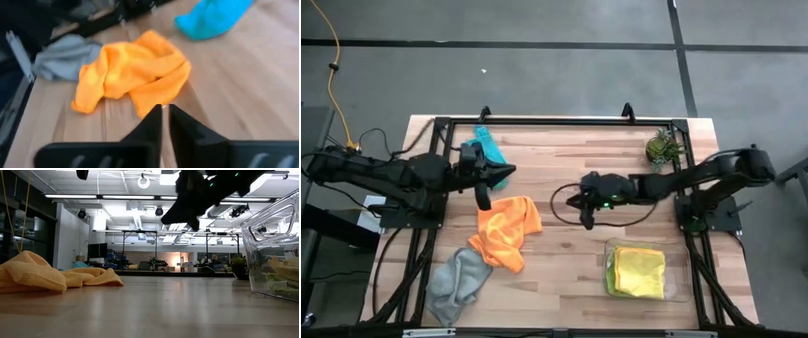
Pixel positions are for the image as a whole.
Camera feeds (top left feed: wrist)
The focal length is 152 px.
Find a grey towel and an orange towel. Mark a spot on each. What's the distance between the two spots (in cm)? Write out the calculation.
Grey towel: at (65, 55), depth ≈ 42.1 cm
Orange towel: at (135, 70), depth ≈ 31.3 cm
Gap in the image plane ≈ 21.5 cm
Depth gap = 42.1 - 31.3 = 10.8 cm
Straight-line distance = √(gap in the image plane² + depth gap²) = √(21.5² + 10.8²) = 24.1 cm
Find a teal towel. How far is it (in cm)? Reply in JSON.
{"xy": [210, 17], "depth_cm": 35.2}
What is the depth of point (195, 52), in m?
0.332
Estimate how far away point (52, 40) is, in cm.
53.3
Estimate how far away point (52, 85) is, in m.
0.415
